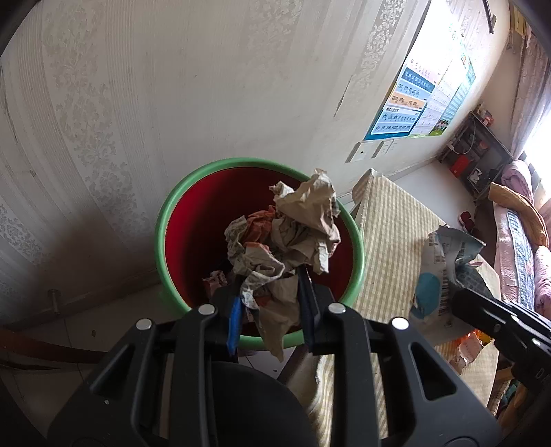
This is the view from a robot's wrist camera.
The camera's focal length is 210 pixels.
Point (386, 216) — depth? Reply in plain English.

About 0.339 m.

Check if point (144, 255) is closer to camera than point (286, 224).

No.

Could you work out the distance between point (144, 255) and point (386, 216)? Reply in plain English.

About 0.551 m.

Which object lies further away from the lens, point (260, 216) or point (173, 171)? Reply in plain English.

Looks like point (173, 171).

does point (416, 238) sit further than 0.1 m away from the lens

Yes.

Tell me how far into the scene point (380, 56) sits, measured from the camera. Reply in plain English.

0.328 m from the camera.

